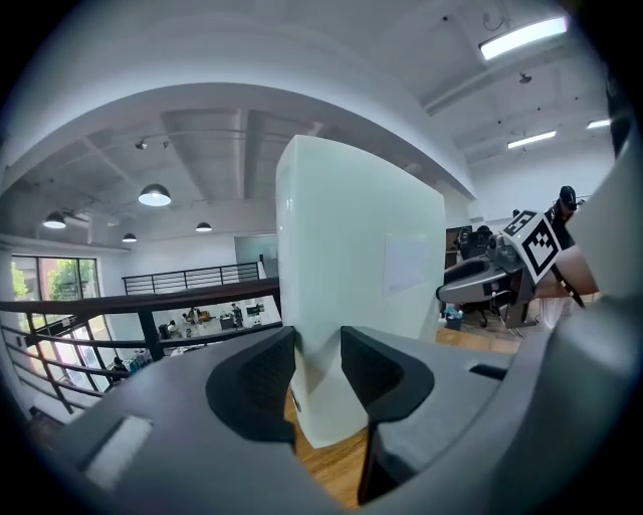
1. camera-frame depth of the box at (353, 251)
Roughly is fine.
11 centimetres
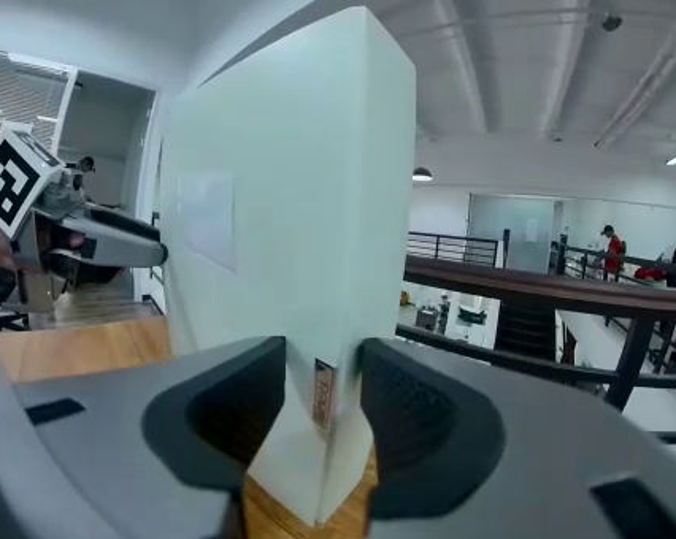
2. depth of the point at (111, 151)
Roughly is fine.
282 centimetres
